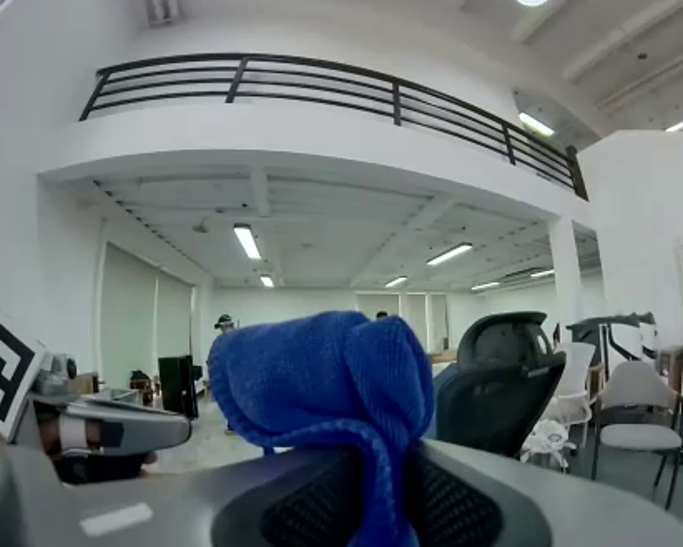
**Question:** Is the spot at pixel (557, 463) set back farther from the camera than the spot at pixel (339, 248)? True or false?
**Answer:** false

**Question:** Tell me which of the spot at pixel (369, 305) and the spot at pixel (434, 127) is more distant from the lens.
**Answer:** the spot at pixel (369, 305)

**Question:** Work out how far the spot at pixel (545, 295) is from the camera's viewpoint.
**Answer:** 472cm

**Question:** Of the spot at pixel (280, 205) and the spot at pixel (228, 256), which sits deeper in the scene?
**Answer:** the spot at pixel (228, 256)

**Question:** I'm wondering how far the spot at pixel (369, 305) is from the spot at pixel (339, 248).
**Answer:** 193cm

